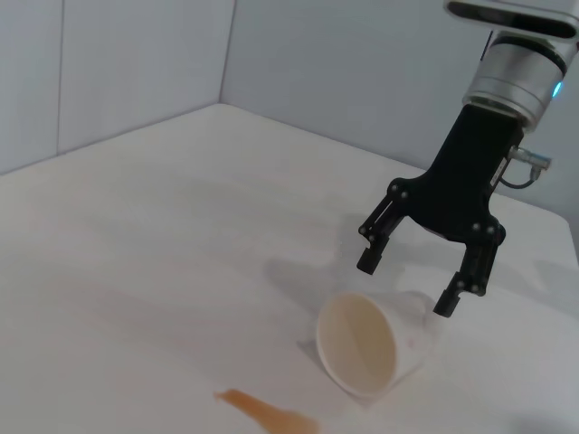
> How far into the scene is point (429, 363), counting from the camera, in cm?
About 44.5 cm from the camera.
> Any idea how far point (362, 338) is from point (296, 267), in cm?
Around 14.4 cm.
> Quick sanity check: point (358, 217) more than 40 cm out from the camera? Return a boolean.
true
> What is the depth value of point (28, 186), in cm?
Estimated at 54.6 cm.
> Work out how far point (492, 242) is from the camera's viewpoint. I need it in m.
Approximately 0.387 m.
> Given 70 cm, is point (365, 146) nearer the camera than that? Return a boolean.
false
